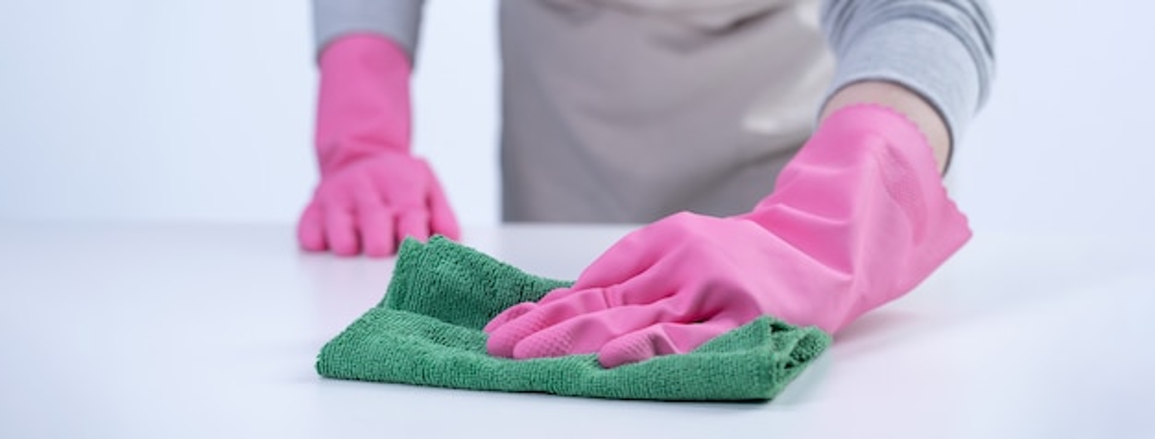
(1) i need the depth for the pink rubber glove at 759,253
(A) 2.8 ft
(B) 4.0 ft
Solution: B
